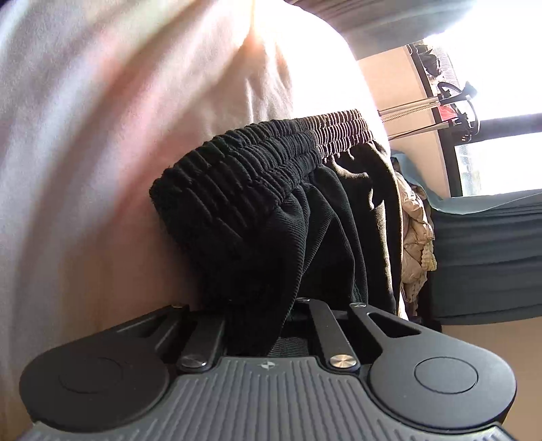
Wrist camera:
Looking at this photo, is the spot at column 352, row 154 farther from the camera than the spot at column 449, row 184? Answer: No
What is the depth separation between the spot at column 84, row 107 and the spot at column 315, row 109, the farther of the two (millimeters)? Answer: 163 mm
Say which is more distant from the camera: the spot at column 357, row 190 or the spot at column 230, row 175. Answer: The spot at column 357, row 190
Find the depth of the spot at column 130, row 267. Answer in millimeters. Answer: 110 mm
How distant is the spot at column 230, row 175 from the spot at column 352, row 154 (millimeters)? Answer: 230 mm
